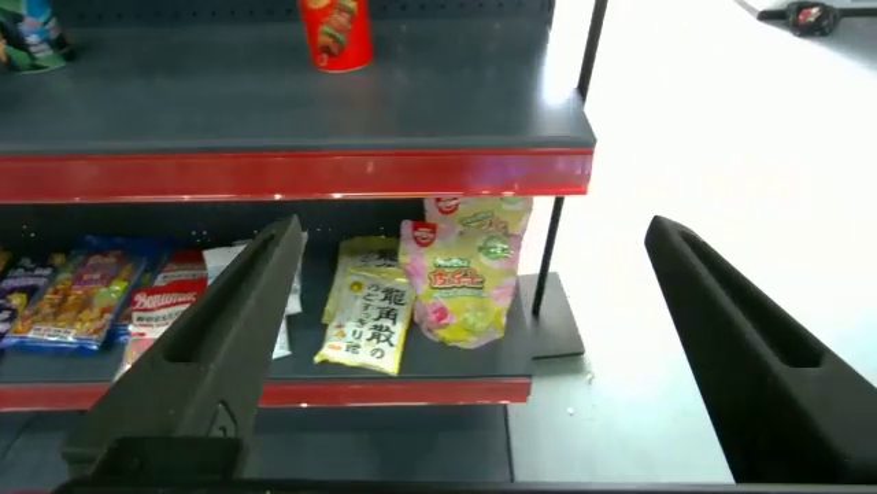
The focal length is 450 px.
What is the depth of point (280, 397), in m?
0.698
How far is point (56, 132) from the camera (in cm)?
40.3
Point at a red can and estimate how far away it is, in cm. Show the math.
Position in the image: (346, 59)
Endpoints: (307, 37), (370, 31)
Size in the image = √((370 - 307)² + (37 - 31)²) = 63 px
Real size ≈ 6.5 cm
Distance from the camera = focal length × real size / size in the image = 450 × 6.5 / 63 = 46.4 cm
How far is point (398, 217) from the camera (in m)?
0.860
